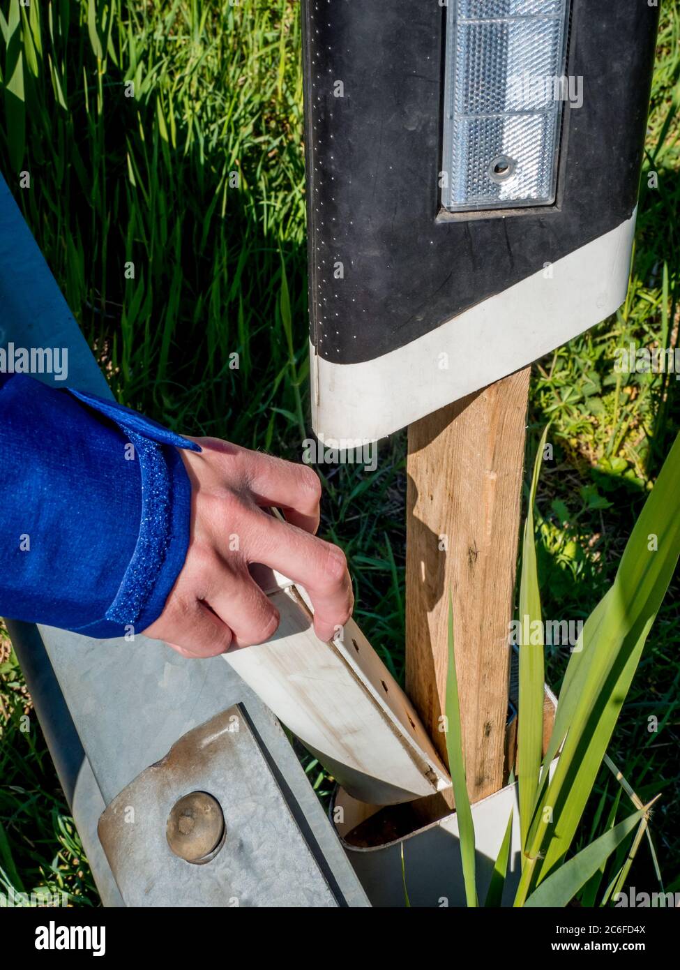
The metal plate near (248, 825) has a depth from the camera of 54 centimeters.
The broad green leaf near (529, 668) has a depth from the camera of 51 centimeters.
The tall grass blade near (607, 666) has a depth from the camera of 49 centimeters.
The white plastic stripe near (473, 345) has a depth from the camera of 49 centimeters.
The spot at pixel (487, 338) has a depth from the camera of 49 centimeters.
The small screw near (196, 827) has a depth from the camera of 54 centimeters.
